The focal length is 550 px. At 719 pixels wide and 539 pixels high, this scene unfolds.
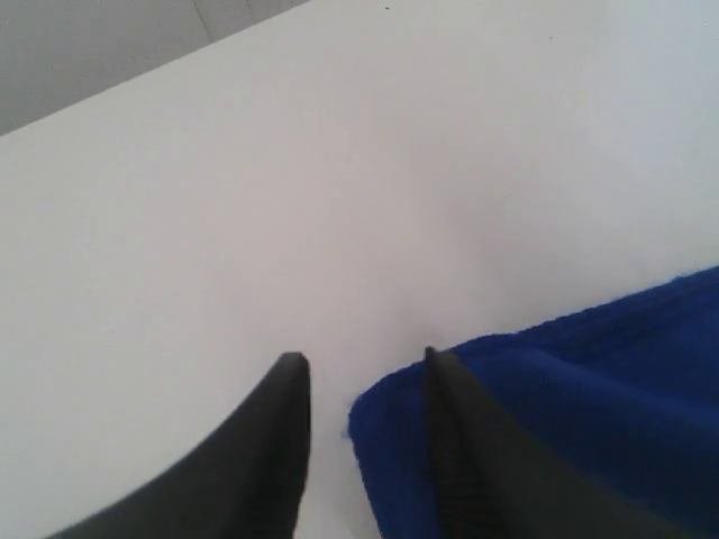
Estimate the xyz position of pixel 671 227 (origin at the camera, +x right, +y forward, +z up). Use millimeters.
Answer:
(116, 206, 6)

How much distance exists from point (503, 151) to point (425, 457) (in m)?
0.134

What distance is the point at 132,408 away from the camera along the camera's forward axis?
0.680ft

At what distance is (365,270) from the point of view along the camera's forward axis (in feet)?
0.726

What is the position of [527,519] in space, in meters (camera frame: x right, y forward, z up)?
(0.019, 0.062, -0.030)

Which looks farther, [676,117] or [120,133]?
[120,133]

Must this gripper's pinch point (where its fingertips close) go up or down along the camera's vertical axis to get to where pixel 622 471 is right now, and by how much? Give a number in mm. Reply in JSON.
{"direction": "down", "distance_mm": 34}

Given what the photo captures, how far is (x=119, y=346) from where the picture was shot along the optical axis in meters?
0.223

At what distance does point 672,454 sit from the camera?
6.24 inches

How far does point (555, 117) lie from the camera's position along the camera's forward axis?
0.247 meters

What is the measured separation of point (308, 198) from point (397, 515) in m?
0.134

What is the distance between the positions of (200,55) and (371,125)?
0.118 metres

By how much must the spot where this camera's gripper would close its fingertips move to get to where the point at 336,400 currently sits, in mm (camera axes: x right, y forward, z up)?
(-9, 75, -23)

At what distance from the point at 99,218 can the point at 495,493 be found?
9.55 inches

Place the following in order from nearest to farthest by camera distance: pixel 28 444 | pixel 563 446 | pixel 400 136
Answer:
pixel 563 446 < pixel 28 444 < pixel 400 136

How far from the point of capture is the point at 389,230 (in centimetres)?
22.9

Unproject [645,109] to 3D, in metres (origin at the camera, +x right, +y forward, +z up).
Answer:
(0.124, 0.241, 0.058)

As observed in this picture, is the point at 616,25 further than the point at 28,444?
Yes

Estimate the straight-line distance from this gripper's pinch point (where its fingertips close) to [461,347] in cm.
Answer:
8.1

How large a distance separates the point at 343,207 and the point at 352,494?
115 mm

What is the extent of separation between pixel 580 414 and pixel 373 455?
6.5 cm

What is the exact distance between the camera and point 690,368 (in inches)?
6.75

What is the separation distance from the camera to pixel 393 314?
8.23 inches

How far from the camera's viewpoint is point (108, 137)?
0.293 meters

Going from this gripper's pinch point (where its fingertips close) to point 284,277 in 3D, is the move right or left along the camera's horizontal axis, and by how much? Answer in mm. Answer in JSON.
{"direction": "left", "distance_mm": 31}

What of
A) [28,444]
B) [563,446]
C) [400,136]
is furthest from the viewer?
[400,136]
